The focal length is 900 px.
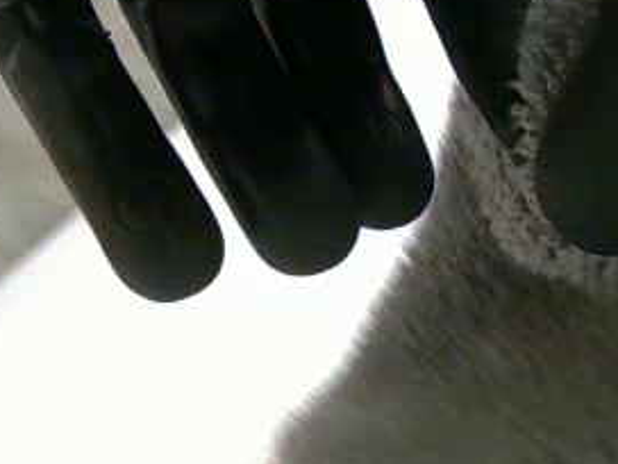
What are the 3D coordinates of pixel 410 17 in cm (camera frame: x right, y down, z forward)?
(6.0, -12.6, 52.8)

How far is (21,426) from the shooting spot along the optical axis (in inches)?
14.21

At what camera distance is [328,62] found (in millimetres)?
142

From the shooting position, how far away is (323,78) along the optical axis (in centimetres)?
14.1

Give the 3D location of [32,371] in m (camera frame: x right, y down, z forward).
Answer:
(-0.121, 0.062, 0.405)

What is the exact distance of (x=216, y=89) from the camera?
0.436ft

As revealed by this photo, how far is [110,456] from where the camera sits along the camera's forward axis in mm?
295

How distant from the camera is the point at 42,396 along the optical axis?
1.224 feet

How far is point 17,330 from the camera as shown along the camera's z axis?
470mm

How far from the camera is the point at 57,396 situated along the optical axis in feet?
1.192

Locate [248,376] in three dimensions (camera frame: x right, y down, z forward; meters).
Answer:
(-0.018, 0.046, 0.284)

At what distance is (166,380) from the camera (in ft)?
1.036

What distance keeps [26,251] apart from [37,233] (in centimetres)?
1.4
